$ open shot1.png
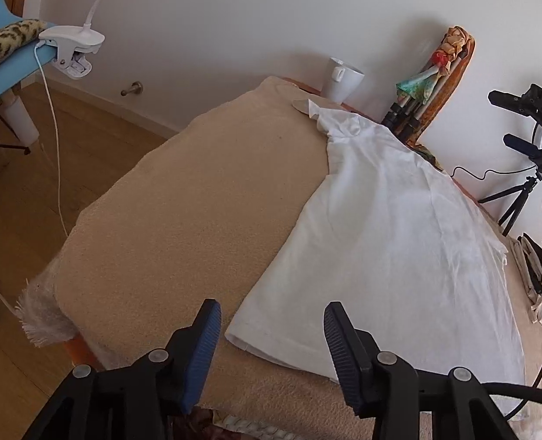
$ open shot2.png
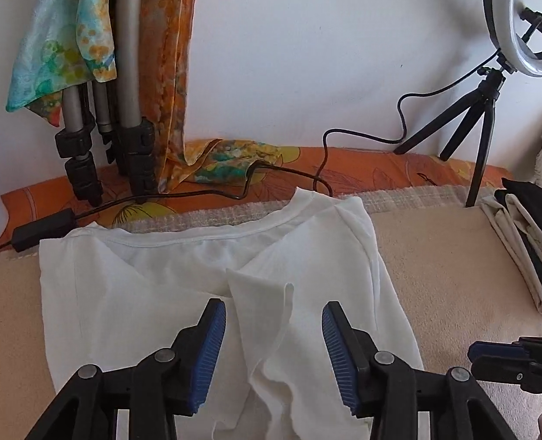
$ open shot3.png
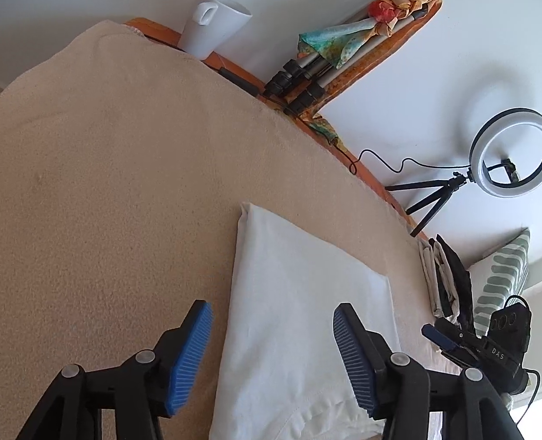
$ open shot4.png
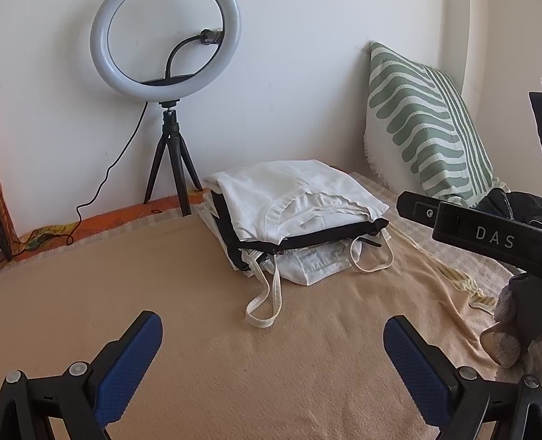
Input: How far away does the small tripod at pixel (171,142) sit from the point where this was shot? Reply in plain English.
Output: 44.4 cm.
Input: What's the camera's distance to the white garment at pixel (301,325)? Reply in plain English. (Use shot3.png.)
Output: It's roughly 21.4 cm from the lens.
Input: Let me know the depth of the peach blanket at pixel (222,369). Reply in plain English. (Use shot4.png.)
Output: Roughly 23.8 cm from the viewpoint.
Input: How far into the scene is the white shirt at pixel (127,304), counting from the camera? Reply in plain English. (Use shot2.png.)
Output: Approximately 13.0 cm.
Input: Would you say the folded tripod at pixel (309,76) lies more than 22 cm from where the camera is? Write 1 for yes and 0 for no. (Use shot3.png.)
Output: 1
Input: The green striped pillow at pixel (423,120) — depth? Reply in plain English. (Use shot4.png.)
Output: Roughly 57.6 cm from the viewpoint.
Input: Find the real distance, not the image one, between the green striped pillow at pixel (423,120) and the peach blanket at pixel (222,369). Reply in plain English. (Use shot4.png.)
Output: They're about 68.9 cm apart.
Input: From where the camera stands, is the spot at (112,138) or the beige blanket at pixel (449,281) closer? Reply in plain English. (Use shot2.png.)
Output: The spot at (112,138), I think.
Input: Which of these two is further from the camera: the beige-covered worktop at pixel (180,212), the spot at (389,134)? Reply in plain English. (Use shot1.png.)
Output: The farther one is the spot at (389,134).
